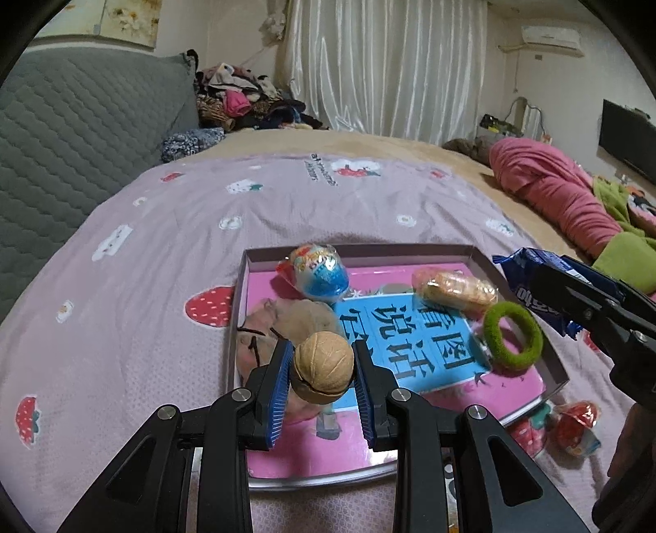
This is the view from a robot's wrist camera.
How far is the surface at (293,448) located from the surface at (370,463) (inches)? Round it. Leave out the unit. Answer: 2
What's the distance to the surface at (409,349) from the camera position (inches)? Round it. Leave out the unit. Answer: 8
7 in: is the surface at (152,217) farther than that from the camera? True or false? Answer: True.
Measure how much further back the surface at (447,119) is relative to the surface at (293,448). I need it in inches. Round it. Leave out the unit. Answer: 79
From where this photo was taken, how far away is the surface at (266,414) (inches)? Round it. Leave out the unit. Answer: 3
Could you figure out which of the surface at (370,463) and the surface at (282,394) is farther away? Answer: surface at (370,463)
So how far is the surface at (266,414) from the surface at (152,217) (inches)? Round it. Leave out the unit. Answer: 17
